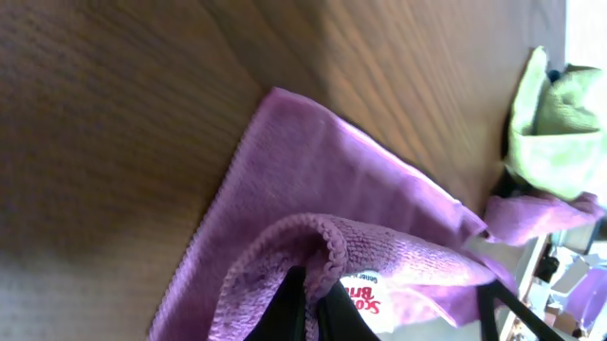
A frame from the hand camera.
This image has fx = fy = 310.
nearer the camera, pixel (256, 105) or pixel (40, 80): pixel (40, 80)
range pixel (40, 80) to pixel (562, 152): 0.459 m
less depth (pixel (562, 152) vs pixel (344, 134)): pixel (344, 134)
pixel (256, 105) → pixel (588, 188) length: 0.481 m
